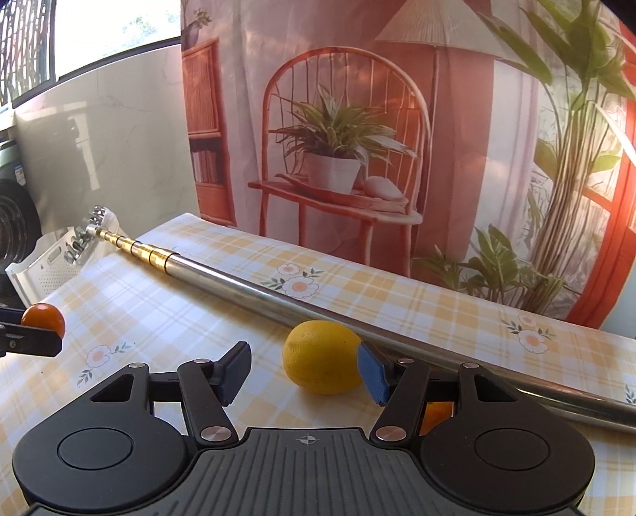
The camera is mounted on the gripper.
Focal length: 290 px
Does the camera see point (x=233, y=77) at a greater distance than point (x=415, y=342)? yes
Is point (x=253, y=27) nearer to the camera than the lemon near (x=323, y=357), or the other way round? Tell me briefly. The lemon near (x=323, y=357), it seems.
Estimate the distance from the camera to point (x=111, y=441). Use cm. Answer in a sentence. That's 4.5 cm.
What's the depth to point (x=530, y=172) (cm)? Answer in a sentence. I'd say 39.7 cm.
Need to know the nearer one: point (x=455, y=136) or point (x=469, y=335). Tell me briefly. Point (x=469, y=335), it seems.
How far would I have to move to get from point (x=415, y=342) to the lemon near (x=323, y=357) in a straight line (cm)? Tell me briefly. 7.9 cm
